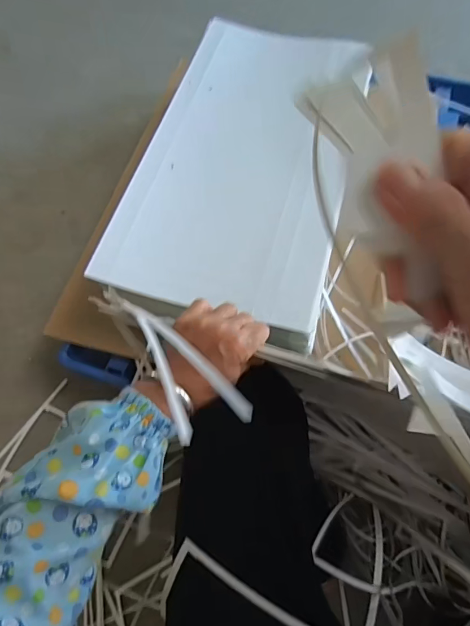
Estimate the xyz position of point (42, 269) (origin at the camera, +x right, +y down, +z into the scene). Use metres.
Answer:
(-0.488, -0.110, 1.061)

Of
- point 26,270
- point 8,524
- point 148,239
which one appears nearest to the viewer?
point 8,524

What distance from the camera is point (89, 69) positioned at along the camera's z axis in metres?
1.330

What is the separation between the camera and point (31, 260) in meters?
1.063

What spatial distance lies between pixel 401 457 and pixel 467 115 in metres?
0.864

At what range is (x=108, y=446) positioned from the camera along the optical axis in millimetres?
316

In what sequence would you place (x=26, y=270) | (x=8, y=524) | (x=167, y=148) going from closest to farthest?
(x=8, y=524), (x=167, y=148), (x=26, y=270)

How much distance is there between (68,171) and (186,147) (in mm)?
560

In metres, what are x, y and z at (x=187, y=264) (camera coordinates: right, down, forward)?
(-0.076, -0.078, 0.671)

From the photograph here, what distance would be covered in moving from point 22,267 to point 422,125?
3.529ft

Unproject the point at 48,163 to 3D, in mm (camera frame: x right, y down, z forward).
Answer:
(-523, -420, 1172)

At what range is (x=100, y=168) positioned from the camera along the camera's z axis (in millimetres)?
1201

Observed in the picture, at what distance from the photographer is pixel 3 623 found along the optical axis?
0.859ft

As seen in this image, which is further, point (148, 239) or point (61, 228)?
point (61, 228)

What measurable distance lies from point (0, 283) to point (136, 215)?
1.788 ft

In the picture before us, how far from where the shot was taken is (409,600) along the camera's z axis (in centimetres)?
60.5

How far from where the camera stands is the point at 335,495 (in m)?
0.635

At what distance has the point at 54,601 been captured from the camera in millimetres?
287

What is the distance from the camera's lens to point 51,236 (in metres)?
1.099

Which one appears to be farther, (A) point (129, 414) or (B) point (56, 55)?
(B) point (56, 55)

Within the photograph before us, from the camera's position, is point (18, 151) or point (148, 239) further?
point (18, 151)

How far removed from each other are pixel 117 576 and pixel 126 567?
0.021m

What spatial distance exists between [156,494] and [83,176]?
105.9cm
